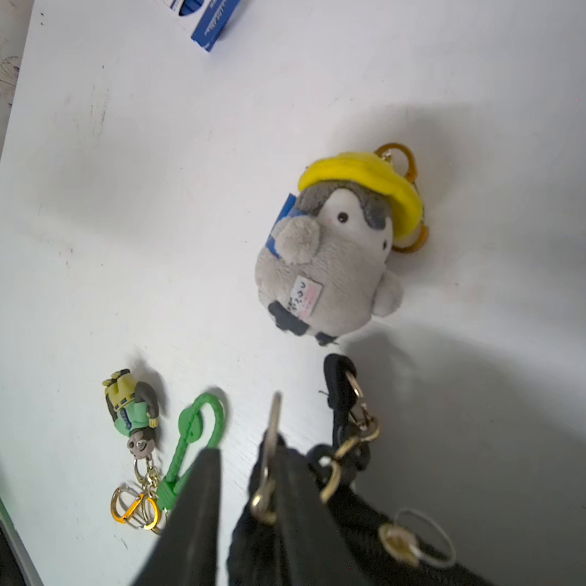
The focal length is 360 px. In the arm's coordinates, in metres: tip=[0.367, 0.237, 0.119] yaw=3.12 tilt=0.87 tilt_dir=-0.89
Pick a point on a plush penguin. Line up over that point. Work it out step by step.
Plush penguin: pixel (331, 260)
Going straight down, the gripper lands at: (376, 402)
Offset right in the picture ≈ 0.005 m (measured in the arm's xy plane; from this camera angle, the point appears left of the landing spot)
Offset up in the picture ≈ 0.058 m
Picture right, in the arm's axes = (cos(yaw), sin(yaw)) = (cos(3.12), sin(3.12)) = (-1.000, 0.022)
Picture up, in the arm's axes = (-sin(yaw), cos(yaw)) = (-0.022, -1.000)
Move = offset right × picture right + offset up × picture up = 0.005 × (-1.000, 0.022) + 0.058 × (-0.022, -1.000) = (-0.006, -0.058) m
Target = tip + move = (0.367, 0.237) + (-0.006, -0.058) = (0.361, 0.179) m
Distance to move = √((-0.006)² + (-0.058)²) = 0.058 m
Lined up before moving (within 0.02 m)? 0.058 ≥ 0.02, so no
